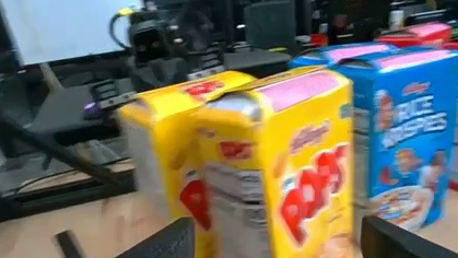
1. how much sideways and how much vertical for the gripper to target the red box located at (430, 33)
Answer in cm. Format: JSON Use signs: + is left and down.
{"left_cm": -16.4, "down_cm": -5.9}
2. Along the viewing direction, how far away is the yellow cereal box located at (274, 127)? Answer in cm. Format: JSON
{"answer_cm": 15.6}
3. quick one: wrist camera frame, up or down for the fingers to point at the blue cereal box located at (406, 80)
Format: JSON
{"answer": "up"}
4. In this picture, the blue cereal box located at (406, 80) is left of the gripper or right? Format: JSON
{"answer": "right"}
